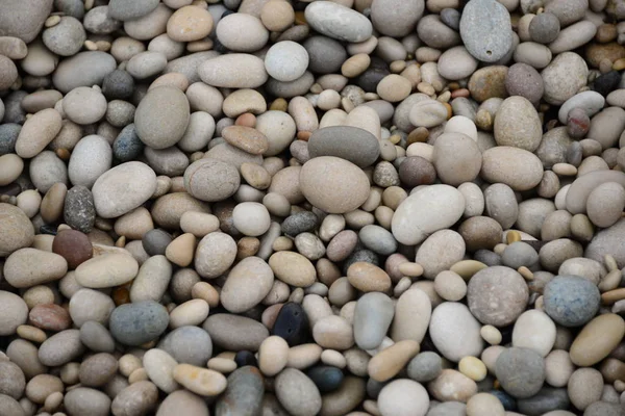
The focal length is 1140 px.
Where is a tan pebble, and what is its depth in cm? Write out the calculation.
Location: (392, 360)
Opposite edges: (370, 375), (418, 342)
Apparent span = √((418 - 370)² + (375 - 342)²) = 58 px
Real span ≈ 3.3 cm
Distance from the camera = focal length × real span / apparent span = 1140 × 3.3 / 58 = 64.9 cm
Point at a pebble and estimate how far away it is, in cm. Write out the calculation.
Location: (333, 184)
Opposite edges: (300, 173), (368, 196)
Apparent span = √((368 - 300)² + (196 - 173)²) = 72 px
Real span ≈ 4.5 cm
Distance from the camera = focal length × real span / apparent span = 1140 × 4.5 / 72 = 71.2 cm
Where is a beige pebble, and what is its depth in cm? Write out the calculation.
Location: (200, 380)
Opposite edges: (174, 371), (225, 388)
Apparent span = √((225 - 174)² + (388 - 371)²) = 54 px
Real span ≈ 3.0 cm
Distance from the camera = focal length × real span / apparent span = 1140 × 3.0 / 54 = 63.3 cm
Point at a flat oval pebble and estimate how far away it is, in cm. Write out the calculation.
Location: (345, 145)
Opposite edges: (308, 138), (379, 150)
Apparent span = √((379 - 308)² + (150 - 138)²) = 72 px
Real span ≈ 4.6 cm
Distance from the camera = focal length × real span / apparent span = 1140 × 4.6 / 72 = 72.8 cm
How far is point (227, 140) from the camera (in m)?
0.76
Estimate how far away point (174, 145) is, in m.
0.77
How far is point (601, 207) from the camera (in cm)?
69.8
